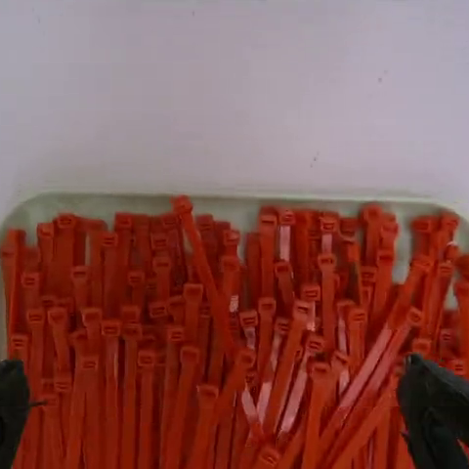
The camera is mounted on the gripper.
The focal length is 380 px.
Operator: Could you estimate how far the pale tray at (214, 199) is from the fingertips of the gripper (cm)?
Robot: 12.6 cm
